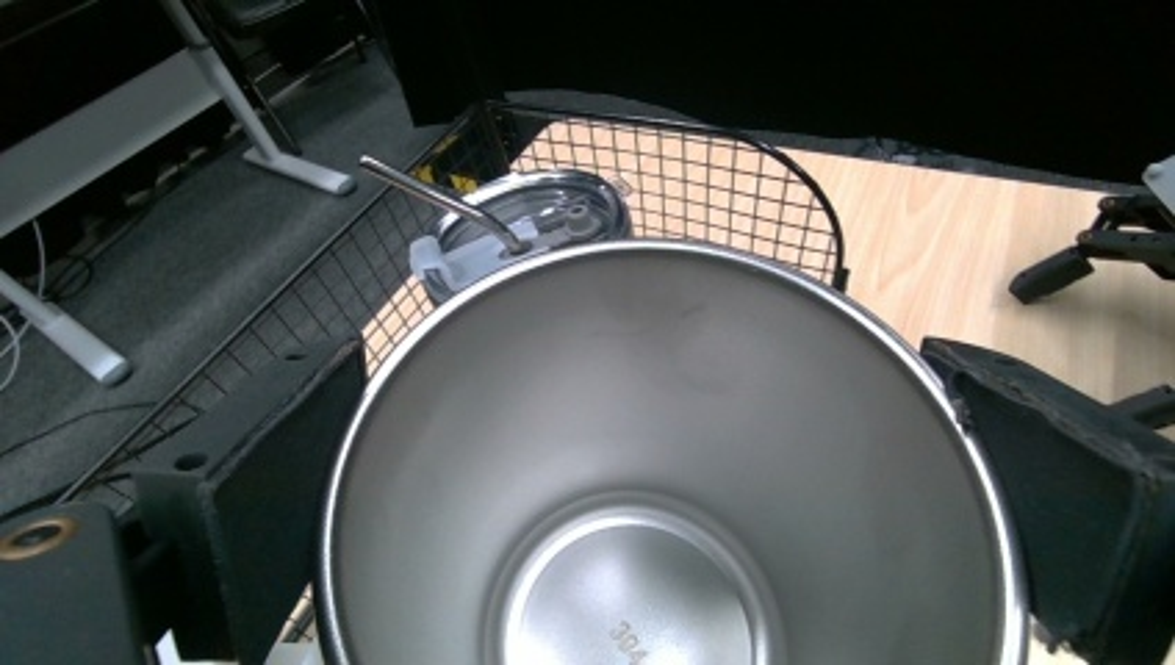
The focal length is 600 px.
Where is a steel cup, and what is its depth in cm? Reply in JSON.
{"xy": [672, 458], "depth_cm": 11.1}
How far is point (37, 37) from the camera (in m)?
1.36
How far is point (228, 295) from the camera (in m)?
1.48
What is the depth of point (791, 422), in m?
0.10
